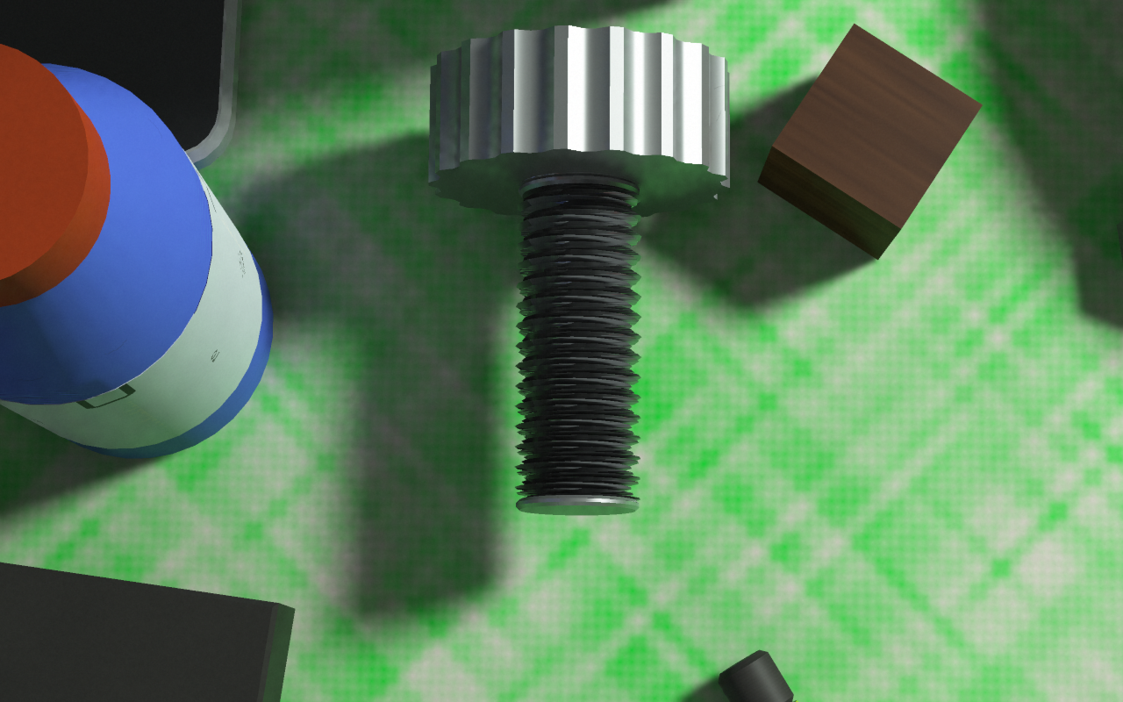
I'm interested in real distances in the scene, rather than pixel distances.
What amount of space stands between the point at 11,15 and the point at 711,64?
0.12 meters

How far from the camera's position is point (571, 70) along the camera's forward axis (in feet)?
1.05

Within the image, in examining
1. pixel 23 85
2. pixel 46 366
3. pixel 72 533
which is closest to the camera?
pixel 23 85

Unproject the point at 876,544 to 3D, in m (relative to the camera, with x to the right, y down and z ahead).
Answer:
(0.052, 0.032, 0.356)

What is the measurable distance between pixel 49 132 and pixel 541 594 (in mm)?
135

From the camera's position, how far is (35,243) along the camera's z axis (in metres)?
0.25

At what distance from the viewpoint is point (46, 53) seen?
1.183 ft

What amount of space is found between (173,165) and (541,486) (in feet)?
0.27

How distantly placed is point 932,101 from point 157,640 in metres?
0.15

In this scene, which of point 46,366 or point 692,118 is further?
point 692,118

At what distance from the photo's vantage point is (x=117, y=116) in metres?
0.28

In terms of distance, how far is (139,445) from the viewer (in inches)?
13.43

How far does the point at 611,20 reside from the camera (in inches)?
14.59

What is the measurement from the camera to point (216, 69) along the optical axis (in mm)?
360

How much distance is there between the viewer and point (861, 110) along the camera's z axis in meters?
0.34

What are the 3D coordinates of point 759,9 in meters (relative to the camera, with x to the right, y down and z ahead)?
(0.034, -0.059, 0.371)

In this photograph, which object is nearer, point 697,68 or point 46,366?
point 46,366
